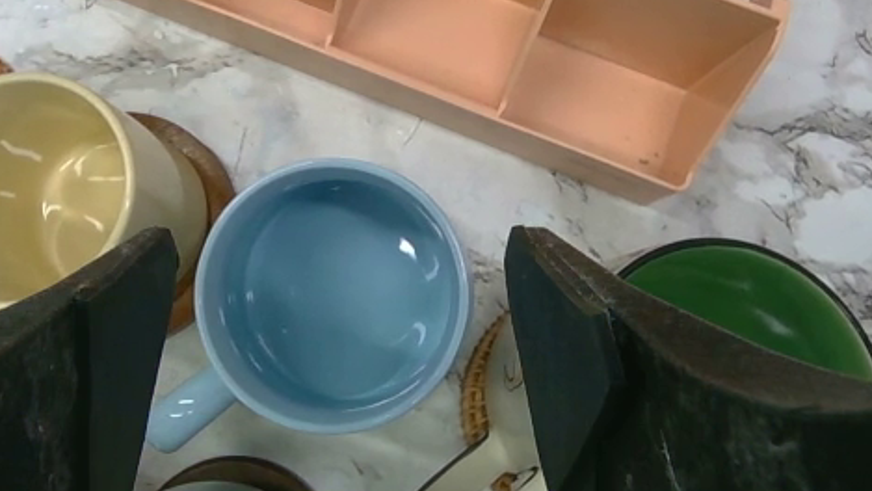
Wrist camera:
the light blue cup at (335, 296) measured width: 9 cm
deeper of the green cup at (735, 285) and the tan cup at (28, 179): the tan cup
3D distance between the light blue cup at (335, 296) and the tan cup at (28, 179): 14 cm
